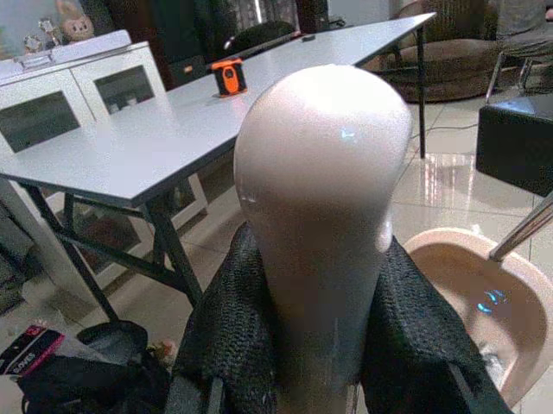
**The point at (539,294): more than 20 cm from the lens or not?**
yes

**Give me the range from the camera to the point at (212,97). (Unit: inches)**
approx. 36.1 in

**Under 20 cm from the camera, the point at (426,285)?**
yes

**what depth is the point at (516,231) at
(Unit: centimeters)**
approx. 43.1 cm

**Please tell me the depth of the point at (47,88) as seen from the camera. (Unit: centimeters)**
approx. 112.5 cm

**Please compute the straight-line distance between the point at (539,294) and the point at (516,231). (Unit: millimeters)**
approx. 99 mm

